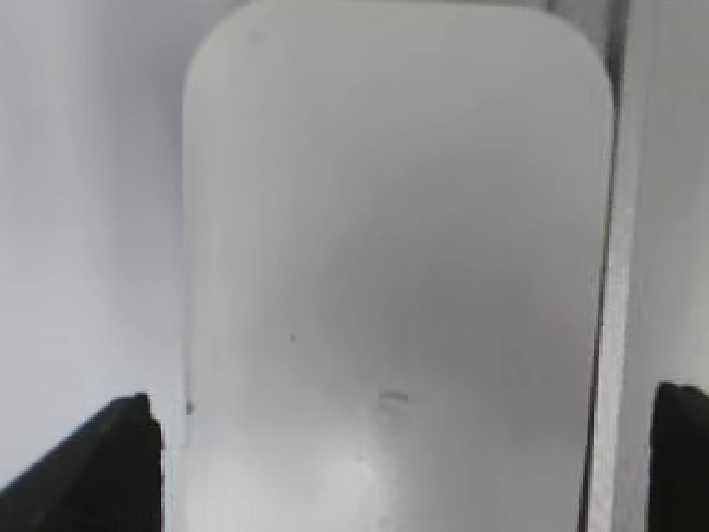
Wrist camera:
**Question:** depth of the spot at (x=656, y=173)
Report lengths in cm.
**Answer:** 17.8 cm

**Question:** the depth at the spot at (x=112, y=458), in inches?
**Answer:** 4.0 in

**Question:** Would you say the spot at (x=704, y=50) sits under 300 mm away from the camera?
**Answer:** yes

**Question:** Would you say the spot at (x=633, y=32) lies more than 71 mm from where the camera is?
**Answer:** yes

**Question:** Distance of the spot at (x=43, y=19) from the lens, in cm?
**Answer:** 17.1 cm

